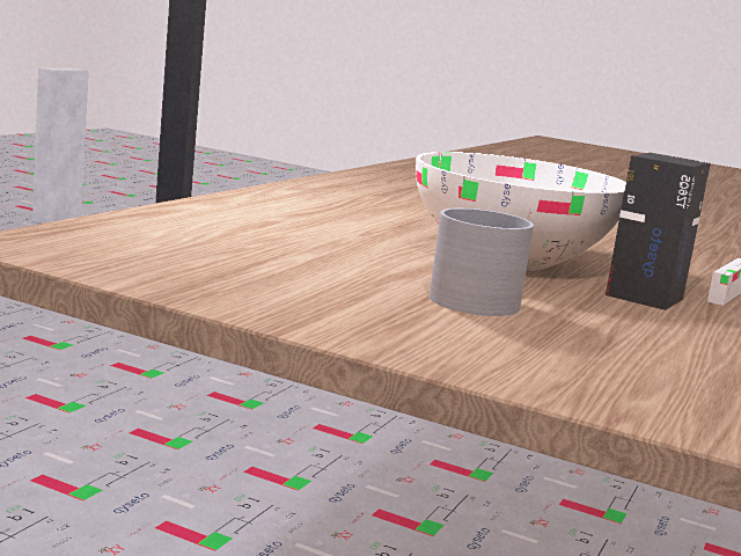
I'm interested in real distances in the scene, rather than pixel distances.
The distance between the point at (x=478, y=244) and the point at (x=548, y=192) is 13.9 centimeters.
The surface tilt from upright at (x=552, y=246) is 42 degrees.
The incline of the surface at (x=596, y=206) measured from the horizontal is 82 degrees.
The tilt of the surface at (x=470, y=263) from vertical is 0 degrees.
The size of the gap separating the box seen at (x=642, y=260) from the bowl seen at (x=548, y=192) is 1.2 centimeters.
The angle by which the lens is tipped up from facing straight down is 76 degrees.
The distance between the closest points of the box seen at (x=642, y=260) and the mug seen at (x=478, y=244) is 9.8 centimeters.
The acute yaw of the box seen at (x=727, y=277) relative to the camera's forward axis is 31 degrees.
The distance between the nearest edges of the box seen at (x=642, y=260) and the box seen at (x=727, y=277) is 2.6 centimeters.
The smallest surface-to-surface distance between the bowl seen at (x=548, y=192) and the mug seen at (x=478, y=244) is 1.9 centimeters.
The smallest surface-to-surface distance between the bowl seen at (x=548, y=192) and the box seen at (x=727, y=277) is 10.5 centimeters.
